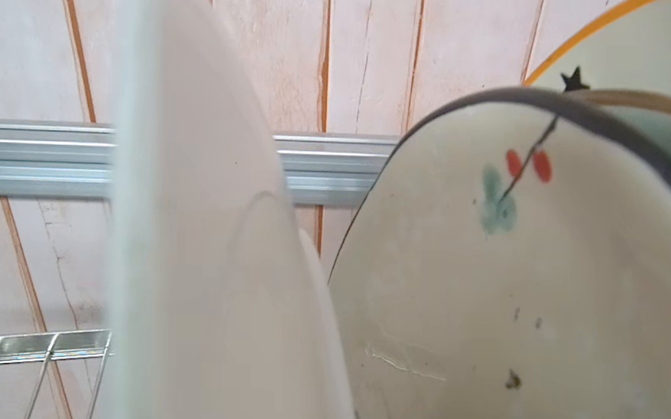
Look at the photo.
**Question:** How far away does pixel (526, 23) sit from the point where this was shot, in cm? Just the number.
**Answer:** 30.8

**Question:** Estimate the distance between the camera and pixel (339, 86). [cm] Just the number.
**Answer:** 31.9

**Question:** I'd like to know which is nearer the camera: pixel (14, 178) or pixel (85, 275).
**Answer:** pixel (14, 178)

**Question:** the depth at pixel (40, 88), in cm? Just the number.
**Answer:** 31.2

**Question:** What distance separates pixel (423, 35) from pixel (14, 178), in cm? Just the number.
**Answer:** 23.6

**Question:** Depth reading at pixel (1, 59), in cm? Just the number.
**Answer:** 30.6

**Question:** Tell me the distance between pixel (526, 23) and pixel (40, 88). [cm] Just the number.
**Answer:** 28.0

**Question:** Does pixel (423, 35) fall at a range of less than 50 centimetres from the camera?
**Answer:** yes

